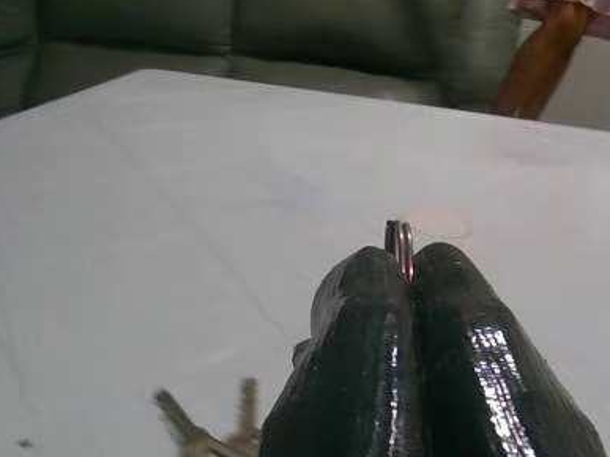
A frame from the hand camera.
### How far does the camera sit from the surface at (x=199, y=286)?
Around 33.8 centimeters.

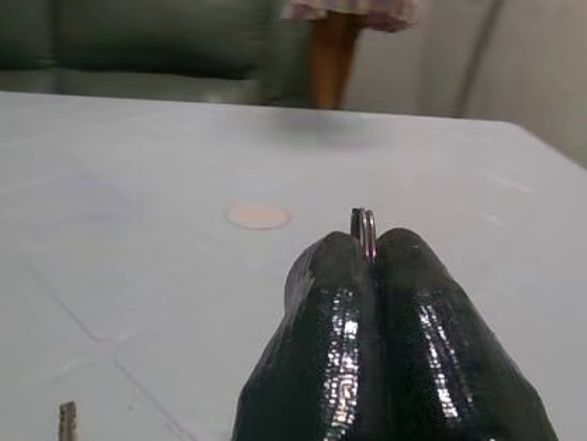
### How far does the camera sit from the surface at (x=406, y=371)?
Around 6.5 centimeters.

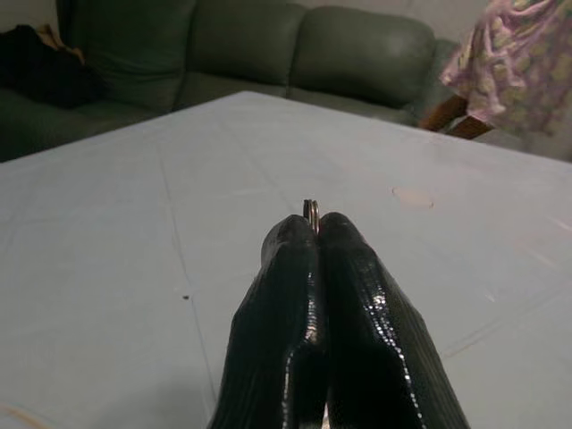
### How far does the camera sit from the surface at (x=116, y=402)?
Around 16.4 centimeters.

